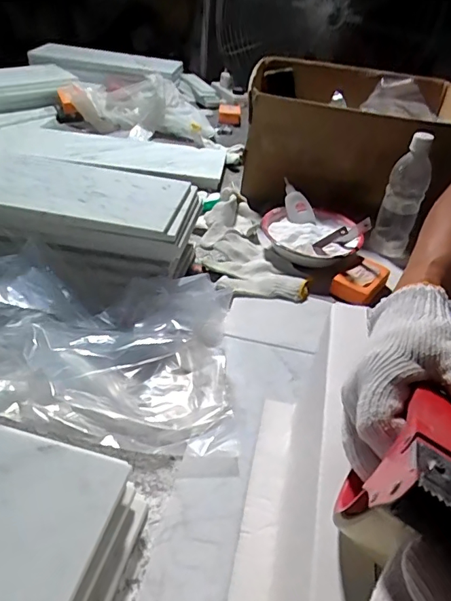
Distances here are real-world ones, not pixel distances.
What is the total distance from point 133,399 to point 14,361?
0.141m

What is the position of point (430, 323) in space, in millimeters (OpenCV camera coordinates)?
(129, 15, 301)

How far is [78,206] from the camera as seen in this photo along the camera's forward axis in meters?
0.629

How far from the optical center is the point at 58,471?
413 millimetres

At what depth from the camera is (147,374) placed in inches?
23.54

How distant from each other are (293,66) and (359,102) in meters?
0.164

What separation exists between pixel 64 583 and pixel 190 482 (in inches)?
6.34

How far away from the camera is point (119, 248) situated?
2.160 feet

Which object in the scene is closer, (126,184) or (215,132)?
(126,184)

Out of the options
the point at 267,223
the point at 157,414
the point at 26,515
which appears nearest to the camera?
the point at 26,515

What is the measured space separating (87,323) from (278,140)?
515mm

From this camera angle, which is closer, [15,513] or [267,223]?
[15,513]

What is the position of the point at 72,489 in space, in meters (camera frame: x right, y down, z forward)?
(-0.128, 0.158, 0.400)

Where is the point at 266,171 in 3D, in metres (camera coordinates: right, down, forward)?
(0.076, -0.241, 0.890)

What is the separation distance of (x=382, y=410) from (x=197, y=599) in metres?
0.266

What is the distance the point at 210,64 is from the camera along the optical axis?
4.688 ft

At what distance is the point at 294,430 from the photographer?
1.761ft

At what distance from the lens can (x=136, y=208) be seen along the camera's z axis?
2.108 feet

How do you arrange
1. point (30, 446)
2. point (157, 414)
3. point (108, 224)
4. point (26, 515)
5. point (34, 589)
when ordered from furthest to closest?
point (108, 224)
point (157, 414)
point (30, 446)
point (26, 515)
point (34, 589)

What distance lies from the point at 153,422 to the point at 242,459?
0.344 feet

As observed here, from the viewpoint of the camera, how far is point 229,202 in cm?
86.8

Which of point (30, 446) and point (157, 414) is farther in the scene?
point (157, 414)

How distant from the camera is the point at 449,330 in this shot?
0.978 feet
